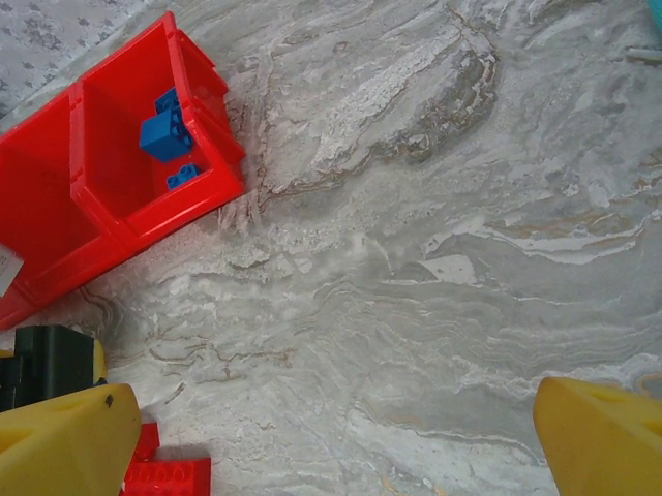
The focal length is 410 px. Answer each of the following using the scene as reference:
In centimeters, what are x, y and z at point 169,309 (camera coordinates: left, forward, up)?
(14.4, 35.5, -5.4)

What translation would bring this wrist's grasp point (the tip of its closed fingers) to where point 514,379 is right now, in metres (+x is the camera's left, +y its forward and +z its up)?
(-0.104, 0.137, -0.040)

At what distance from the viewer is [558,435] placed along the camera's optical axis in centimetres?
8.5

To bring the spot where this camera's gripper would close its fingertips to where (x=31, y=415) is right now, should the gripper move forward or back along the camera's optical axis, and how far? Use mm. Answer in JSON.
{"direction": "back", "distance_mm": 19}

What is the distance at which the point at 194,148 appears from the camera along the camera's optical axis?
40.2cm

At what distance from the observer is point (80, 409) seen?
0.08 meters

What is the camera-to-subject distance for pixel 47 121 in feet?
1.33

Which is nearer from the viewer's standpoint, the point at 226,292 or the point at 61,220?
the point at 226,292

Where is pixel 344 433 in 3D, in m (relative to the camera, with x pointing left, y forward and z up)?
(-0.008, 0.260, -0.120)

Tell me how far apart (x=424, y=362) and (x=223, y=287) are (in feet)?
0.57

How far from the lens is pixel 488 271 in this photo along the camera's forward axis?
10.04 inches

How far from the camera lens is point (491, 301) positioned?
0.25 m

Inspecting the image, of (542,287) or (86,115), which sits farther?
(86,115)

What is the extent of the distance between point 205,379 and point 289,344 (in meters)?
0.08

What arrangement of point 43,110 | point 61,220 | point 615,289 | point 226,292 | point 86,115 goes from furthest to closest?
point 61,220 → point 43,110 → point 86,115 → point 226,292 → point 615,289

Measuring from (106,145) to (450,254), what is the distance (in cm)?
32.1

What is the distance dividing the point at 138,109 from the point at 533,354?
16.78 inches

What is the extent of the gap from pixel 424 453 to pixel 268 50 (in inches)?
15.12

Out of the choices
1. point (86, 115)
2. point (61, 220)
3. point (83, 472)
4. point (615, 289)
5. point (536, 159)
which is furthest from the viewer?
point (61, 220)

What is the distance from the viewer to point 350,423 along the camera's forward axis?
26.1 cm

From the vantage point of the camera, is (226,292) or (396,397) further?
(226,292)

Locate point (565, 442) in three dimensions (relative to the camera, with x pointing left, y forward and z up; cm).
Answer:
(-4.8, 8.3, -4.0)

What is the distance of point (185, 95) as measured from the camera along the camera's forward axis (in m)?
0.31

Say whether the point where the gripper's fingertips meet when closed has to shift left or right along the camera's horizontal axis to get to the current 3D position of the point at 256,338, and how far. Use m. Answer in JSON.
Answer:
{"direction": "left", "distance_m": 0.060}

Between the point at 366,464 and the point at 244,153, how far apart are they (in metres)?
0.27

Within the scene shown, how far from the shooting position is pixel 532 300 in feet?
0.79

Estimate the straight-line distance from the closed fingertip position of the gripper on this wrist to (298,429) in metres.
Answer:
0.20
